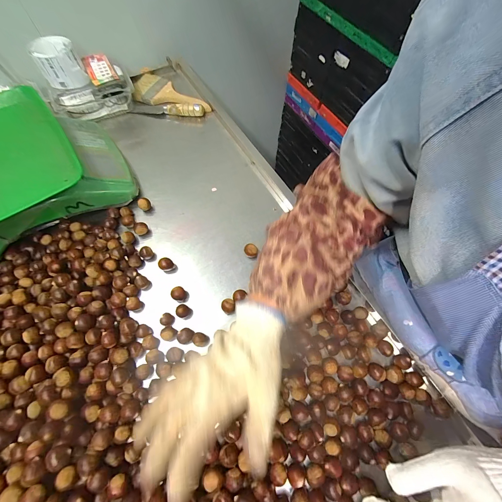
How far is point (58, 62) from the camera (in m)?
0.479
